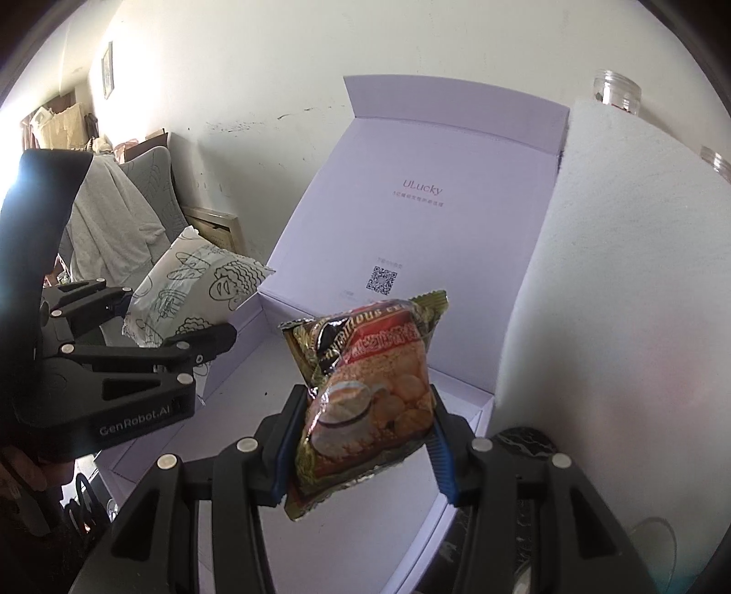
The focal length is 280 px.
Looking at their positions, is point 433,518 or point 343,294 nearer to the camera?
point 433,518

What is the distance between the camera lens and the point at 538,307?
147mm

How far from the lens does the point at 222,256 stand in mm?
145

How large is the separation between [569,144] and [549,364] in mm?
139

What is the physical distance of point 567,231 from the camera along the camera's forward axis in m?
0.12

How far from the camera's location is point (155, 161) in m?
0.56

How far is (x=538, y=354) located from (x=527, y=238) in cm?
8.8

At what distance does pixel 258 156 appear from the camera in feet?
1.73

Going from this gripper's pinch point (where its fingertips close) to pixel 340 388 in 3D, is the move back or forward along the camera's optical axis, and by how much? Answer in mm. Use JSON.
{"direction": "back", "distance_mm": 44}

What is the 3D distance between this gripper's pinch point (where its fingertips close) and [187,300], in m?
0.11

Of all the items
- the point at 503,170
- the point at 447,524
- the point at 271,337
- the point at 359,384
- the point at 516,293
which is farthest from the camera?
the point at 271,337

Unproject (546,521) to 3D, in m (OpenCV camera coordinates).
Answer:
(0.046, 0.051, 0.045)

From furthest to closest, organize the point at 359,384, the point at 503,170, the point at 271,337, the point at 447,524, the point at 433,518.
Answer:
the point at 271,337 → the point at 503,170 → the point at 433,518 → the point at 447,524 → the point at 359,384

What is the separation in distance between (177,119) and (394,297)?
951 millimetres

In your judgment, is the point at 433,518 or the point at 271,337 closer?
the point at 433,518

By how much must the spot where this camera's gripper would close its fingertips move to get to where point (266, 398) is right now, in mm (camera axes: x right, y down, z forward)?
(-87, 36, 103)

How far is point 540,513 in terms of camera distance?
0.165 ft

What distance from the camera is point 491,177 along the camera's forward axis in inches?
7.90

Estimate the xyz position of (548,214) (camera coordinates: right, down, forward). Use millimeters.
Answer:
(103, -57, 125)

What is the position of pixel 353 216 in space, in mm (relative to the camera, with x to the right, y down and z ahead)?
(-8, -87, 233)

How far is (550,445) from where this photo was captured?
19.4 cm

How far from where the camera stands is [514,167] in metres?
0.20

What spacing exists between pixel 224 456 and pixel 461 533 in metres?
0.19

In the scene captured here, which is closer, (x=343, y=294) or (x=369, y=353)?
(x=369, y=353)

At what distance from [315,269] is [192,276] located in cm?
11.5

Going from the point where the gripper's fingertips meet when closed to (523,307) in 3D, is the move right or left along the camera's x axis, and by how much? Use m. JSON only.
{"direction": "right", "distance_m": 0.097}

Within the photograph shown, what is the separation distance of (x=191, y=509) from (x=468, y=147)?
0.30 metres
